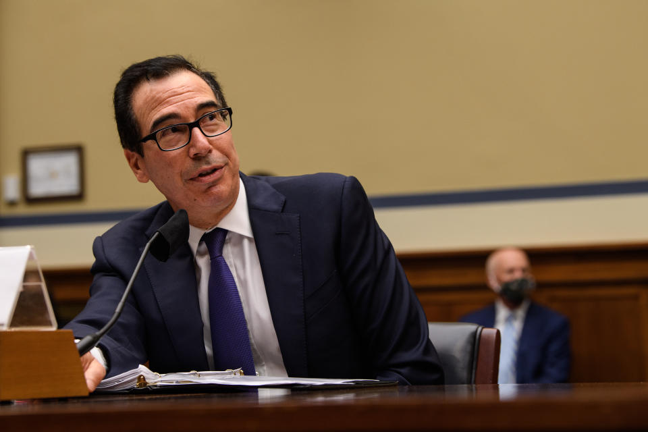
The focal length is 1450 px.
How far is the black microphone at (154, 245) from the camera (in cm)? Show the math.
Opposite edges: (188, 216), (76, 346)
Physical span parallel to the image plane ≈ 27.9 cm
Span in pixels = √((188 − 76)² + (346 − 216)²) = 172 px
Depth = focal length × physical span ÷ span in pixels = 1450 × 27.9 ÷ 172 = 235.2 cm
